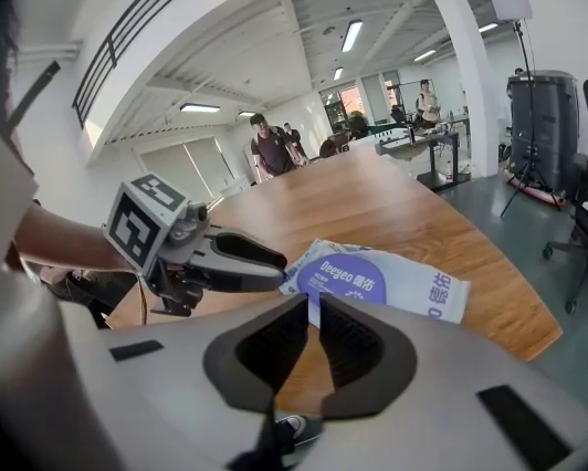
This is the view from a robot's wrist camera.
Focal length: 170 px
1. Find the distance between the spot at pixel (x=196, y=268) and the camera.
about 154 mm
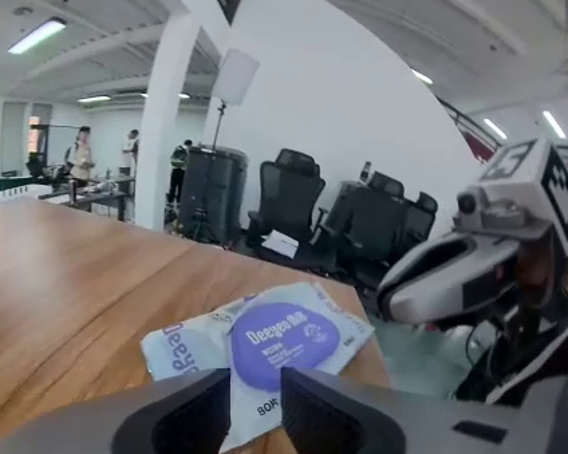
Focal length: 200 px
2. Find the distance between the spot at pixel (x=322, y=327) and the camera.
about 175 mm
